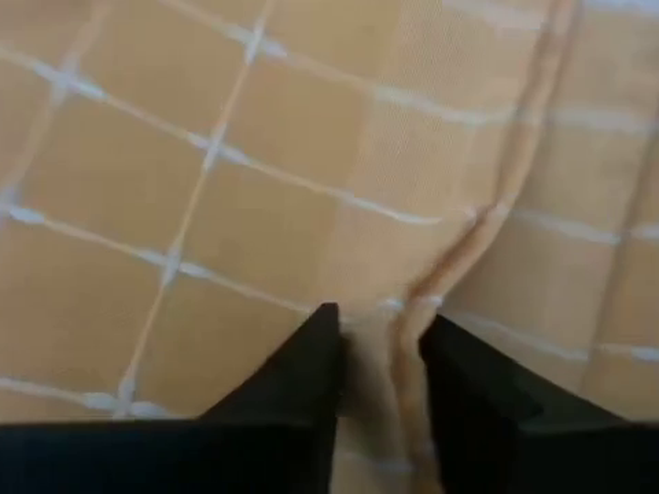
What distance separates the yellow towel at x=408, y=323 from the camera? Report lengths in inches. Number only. 3.8
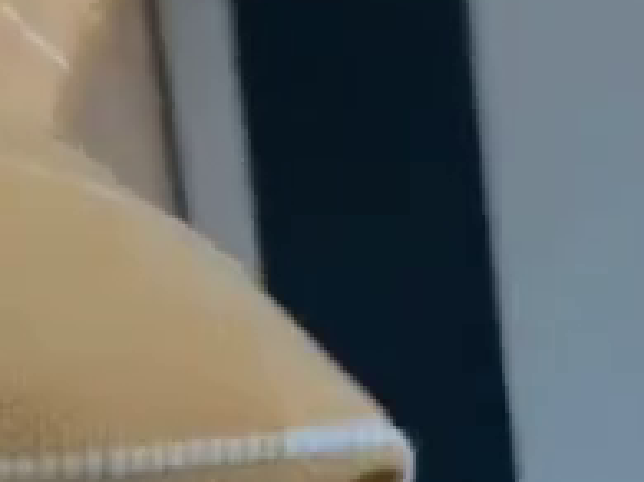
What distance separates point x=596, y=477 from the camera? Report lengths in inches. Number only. 10.0
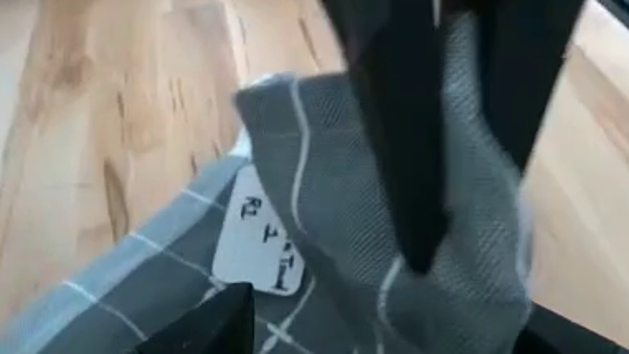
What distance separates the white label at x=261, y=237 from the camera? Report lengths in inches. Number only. 9.0
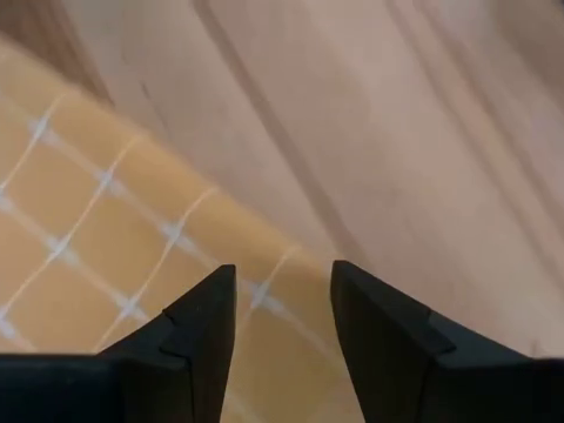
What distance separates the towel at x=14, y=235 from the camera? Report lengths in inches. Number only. 5.4
